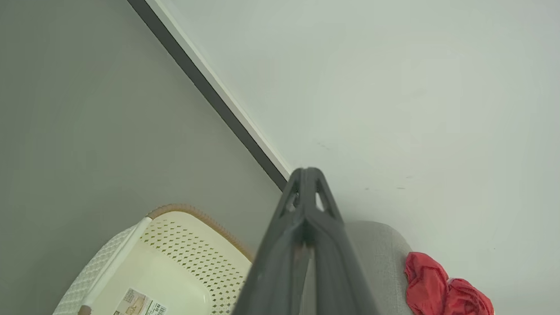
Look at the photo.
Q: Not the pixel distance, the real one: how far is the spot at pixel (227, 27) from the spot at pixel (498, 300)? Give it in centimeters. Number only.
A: 137.1
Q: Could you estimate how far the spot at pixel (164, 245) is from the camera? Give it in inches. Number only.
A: 19.3
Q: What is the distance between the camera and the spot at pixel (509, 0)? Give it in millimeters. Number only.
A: 471
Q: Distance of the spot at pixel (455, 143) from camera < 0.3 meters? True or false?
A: False
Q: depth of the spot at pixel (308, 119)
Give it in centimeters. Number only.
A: 70.9
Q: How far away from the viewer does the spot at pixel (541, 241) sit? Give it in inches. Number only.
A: 30.1
